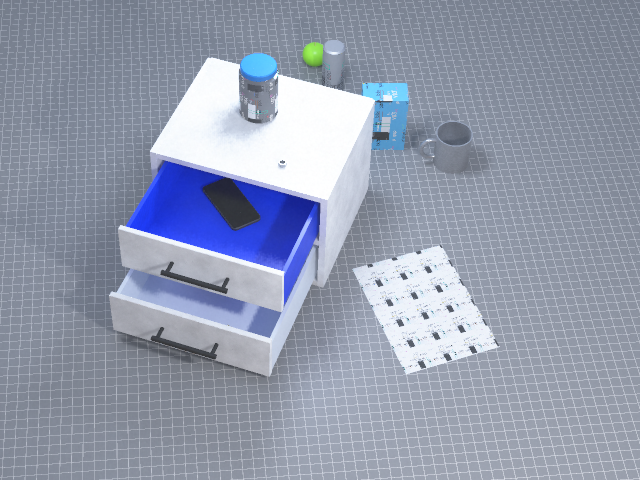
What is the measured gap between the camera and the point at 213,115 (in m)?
2.867

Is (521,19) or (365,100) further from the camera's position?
(521,19)

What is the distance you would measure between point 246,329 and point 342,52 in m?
0.779

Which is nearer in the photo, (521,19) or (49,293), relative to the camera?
(49,293)

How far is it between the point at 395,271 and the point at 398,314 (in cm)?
11.8

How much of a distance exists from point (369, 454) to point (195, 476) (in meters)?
0.336

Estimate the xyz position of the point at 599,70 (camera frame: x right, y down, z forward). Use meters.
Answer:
(0.696, -0.422, 3.412)

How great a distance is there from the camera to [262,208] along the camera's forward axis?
2.865m

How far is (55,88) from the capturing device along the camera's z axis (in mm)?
3308

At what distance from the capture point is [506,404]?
107.42 inches

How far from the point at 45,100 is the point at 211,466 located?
1.111 metres

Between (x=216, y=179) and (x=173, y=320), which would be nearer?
(x=173, y=320)

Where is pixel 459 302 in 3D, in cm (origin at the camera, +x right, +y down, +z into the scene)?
(29.5, 13.2, 290.0)

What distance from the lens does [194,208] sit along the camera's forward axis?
286.0cm

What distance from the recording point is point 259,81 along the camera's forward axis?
2.764 metres

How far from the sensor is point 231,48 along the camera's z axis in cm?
342.6

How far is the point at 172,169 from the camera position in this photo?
286.1 centimetres
